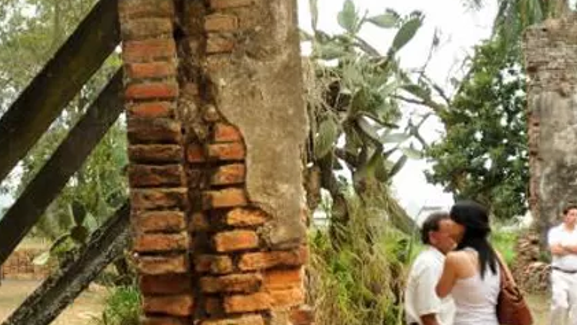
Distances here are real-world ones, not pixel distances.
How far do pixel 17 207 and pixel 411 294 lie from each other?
237 cm

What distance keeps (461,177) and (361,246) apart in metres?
17.8

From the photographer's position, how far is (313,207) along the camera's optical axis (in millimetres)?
10155

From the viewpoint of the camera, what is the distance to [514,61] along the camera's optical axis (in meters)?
27.7

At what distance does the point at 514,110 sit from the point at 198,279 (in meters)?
23.7

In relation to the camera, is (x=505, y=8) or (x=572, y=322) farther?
(x=505, y=8)

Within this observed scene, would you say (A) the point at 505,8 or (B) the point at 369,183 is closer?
(B) the point at 369,183

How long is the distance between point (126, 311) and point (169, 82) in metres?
7.35

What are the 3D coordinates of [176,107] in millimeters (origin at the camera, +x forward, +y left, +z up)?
(4247, 445, 217)

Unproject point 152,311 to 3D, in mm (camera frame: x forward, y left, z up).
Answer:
(4249, 541, -596)

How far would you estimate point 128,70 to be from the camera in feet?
13.9

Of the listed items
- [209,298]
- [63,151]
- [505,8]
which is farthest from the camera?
[505,8]

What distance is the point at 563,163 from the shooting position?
21264mm

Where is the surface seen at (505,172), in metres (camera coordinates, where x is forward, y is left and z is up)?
(26.77, -5.26, -0.25)

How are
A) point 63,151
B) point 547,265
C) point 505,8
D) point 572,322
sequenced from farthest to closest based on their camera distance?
point 505,8
point 547,265
point 572,322
point 63,151

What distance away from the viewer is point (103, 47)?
493 centimetres

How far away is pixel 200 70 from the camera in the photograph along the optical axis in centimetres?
431

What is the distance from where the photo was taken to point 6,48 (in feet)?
78.5

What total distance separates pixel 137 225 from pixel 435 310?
2647 millimetres

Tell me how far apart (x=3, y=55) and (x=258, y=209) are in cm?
2067

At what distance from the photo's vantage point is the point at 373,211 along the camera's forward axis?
10212 mm

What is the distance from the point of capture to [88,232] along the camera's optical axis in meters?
12.3

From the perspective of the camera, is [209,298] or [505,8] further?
[505,8]
